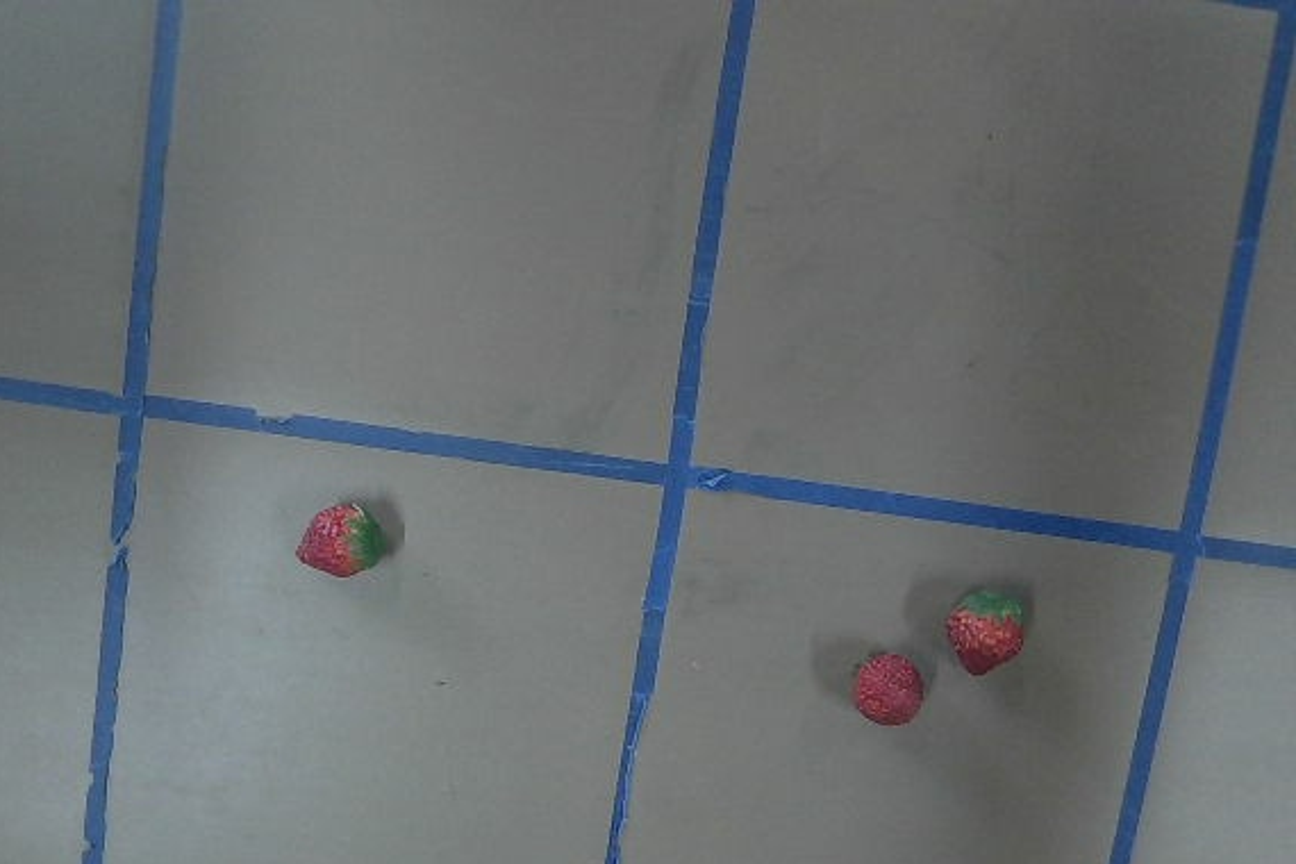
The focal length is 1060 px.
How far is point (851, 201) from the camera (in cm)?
45.9
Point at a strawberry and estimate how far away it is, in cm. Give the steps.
Pixel: (985, 624)
Endpoints: (952, 647), (1022, 609)
Span in the image = √((1022 - 952)² + (647 - 609)²) = 80 px
True span ≈ 3.4 cm
Distance from the camera = focal length · true span / span in the image = 1060 · 3.4 / 80 = 45.0 cm
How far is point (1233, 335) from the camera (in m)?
0.468
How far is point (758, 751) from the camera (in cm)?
48.9
